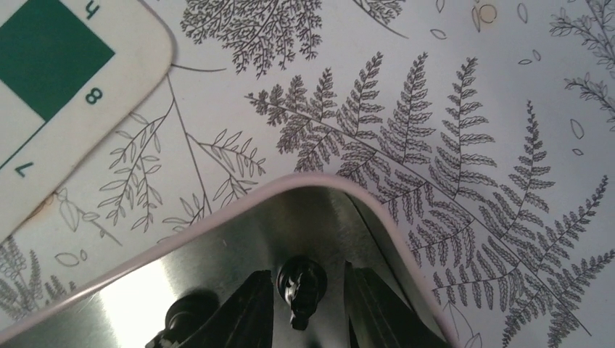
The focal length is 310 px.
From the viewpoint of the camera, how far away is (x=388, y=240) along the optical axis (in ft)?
0.387

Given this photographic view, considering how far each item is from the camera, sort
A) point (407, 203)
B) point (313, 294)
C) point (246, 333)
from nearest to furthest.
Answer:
point (246, 333) → point (313, 294) → point (407, 203)

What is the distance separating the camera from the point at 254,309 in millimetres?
75

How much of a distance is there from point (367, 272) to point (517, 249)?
7.4 cm

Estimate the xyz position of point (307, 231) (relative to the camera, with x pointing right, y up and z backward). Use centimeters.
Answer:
(0.0, -2.0, -11.4)

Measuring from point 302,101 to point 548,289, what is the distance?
12.3 cm

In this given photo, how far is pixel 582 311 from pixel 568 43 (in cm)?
10.7

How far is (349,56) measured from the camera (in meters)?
0.121

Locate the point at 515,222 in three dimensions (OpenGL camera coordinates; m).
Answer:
(0.082, -0.018, -0.122)

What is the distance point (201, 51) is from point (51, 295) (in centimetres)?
10.9

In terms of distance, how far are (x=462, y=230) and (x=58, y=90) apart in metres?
0.165

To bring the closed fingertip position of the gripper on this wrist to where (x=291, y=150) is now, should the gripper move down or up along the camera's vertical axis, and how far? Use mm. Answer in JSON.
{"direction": "up", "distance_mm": 44}

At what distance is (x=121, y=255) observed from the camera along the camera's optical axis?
118 millimetres

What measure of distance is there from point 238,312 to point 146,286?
6.4 cm

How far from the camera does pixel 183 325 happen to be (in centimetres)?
9.6

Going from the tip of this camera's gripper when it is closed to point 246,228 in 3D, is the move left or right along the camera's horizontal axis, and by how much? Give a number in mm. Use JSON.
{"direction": "left", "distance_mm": 25}

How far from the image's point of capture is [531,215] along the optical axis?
0.123 meters

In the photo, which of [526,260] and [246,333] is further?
[526,260]

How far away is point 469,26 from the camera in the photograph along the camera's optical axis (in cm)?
12.3

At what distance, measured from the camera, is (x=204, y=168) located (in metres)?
0.119

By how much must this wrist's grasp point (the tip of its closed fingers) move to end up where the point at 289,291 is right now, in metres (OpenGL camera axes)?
(-0.008, -0.004, -0.009)

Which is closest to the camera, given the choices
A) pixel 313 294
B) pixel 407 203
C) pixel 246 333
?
pixel 246 333

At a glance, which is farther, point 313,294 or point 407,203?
point 407,203

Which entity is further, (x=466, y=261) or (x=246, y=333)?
(x=466, y=261)

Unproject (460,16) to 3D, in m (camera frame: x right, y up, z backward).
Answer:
(0.061, 0.064, -0.123)

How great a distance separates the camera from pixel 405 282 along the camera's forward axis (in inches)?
4.66

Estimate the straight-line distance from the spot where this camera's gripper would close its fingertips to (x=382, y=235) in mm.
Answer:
36
